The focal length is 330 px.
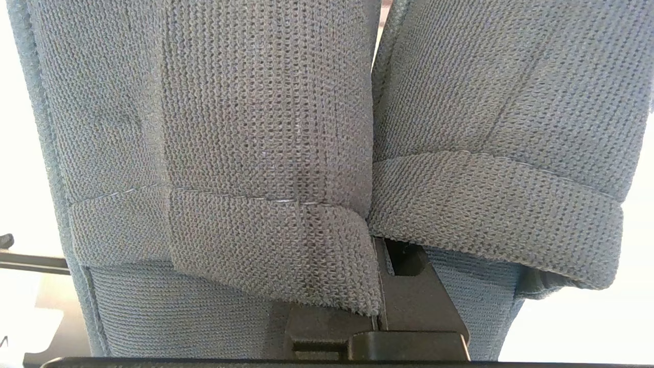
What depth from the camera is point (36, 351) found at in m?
0.330

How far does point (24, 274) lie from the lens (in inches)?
12.98

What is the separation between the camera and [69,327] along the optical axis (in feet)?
1.082

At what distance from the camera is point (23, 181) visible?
0.568 metres
